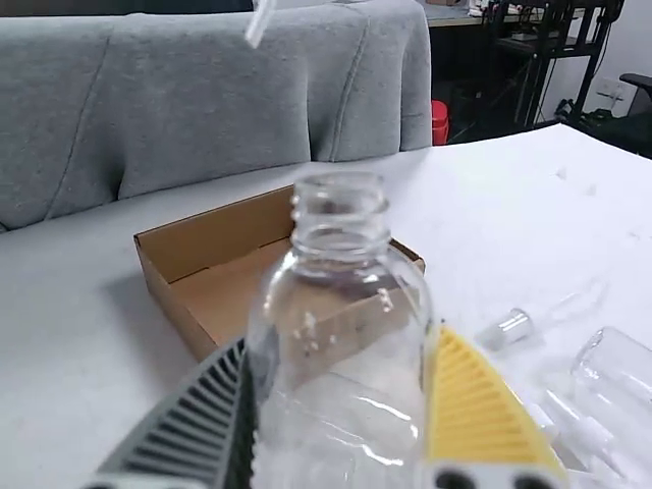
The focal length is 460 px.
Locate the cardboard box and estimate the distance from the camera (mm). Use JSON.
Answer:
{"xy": [204, 234], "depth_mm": 363}

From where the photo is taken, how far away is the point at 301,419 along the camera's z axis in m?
0.106

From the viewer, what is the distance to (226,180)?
533mm

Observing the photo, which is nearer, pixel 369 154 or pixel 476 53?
pixel 369 154

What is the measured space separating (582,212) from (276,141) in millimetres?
329

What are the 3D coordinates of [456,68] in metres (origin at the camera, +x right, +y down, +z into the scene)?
(0.506, -0.690, 1.807)

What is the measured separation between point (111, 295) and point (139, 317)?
3.9 centimetres

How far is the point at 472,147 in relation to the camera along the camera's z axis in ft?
2.022

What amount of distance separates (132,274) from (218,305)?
0.093 metres

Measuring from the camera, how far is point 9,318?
13.54 inches

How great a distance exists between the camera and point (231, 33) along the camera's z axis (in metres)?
0.431

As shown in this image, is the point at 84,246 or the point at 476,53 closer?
the point at 84,246

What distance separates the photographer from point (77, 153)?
433mm

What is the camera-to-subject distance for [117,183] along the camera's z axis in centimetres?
46.9

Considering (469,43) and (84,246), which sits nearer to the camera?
(84,246)

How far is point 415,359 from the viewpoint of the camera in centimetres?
10.8

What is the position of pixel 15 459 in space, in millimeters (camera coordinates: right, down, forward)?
(-172, 118, 251)

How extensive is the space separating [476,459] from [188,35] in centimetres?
43.2
